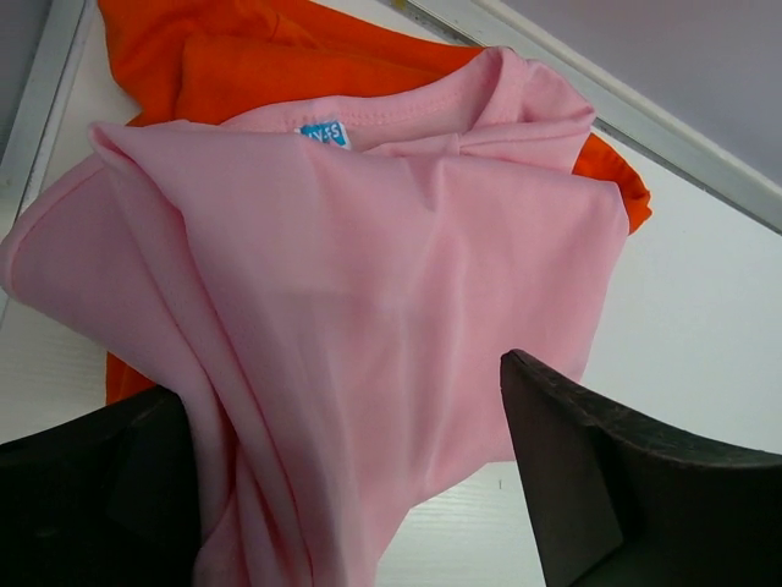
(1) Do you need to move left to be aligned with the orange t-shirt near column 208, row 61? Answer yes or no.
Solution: Yes.
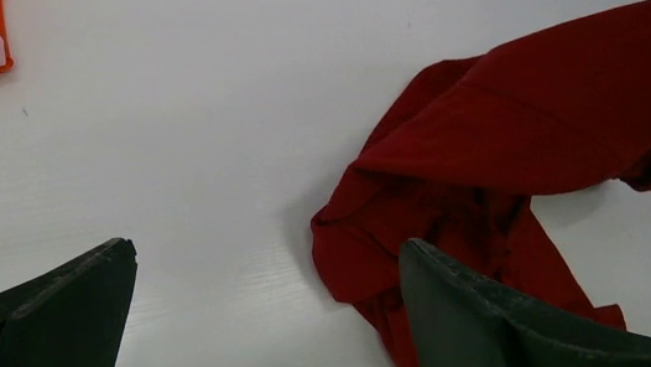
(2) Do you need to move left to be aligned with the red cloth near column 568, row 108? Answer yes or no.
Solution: No.
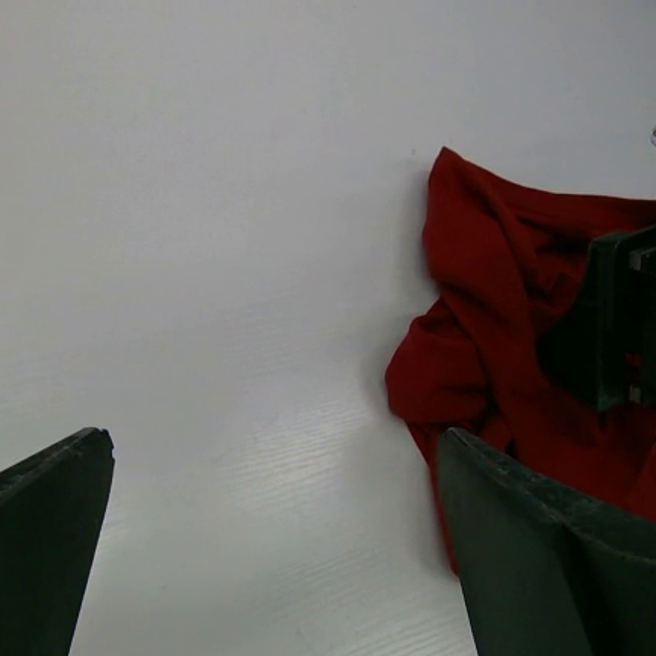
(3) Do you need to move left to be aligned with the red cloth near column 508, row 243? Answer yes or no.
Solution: No.
